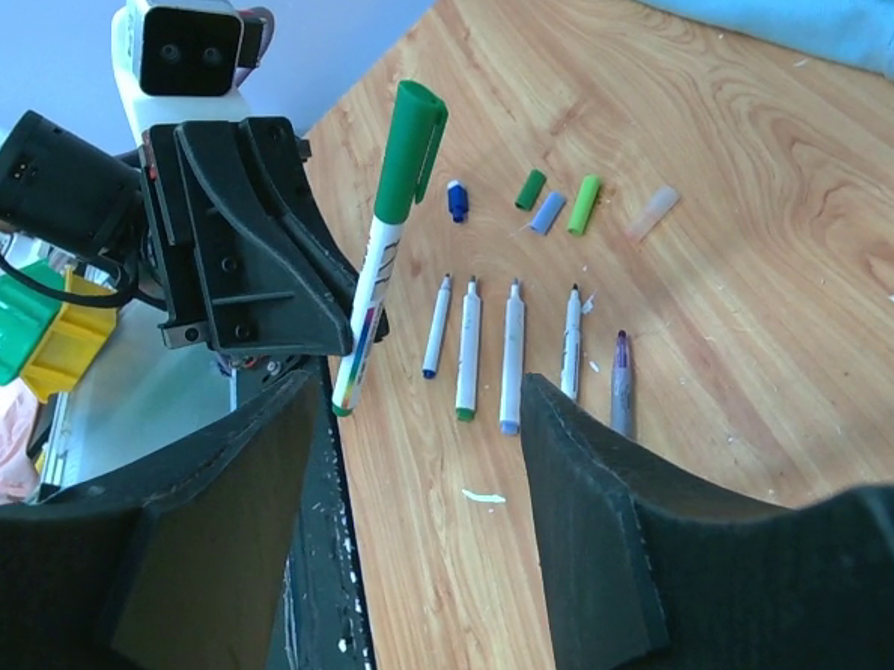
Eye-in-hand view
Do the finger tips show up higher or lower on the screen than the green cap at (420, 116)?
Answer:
lower
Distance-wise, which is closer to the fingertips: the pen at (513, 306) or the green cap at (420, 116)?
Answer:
green cap
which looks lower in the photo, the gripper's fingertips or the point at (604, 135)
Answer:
the gripper's fingertips
